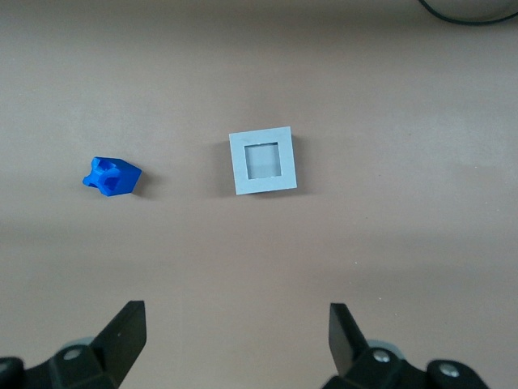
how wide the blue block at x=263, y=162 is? 8.9 cm
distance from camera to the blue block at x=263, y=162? 47.0 cm
